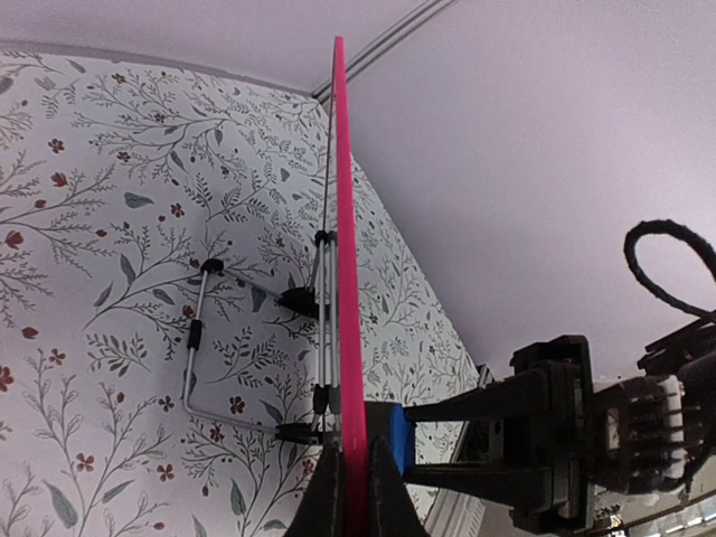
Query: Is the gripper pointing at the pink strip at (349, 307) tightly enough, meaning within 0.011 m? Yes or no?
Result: No
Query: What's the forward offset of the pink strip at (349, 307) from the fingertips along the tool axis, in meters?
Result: 0.038 m
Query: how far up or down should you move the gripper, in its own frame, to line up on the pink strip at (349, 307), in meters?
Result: Up by 0.024 m
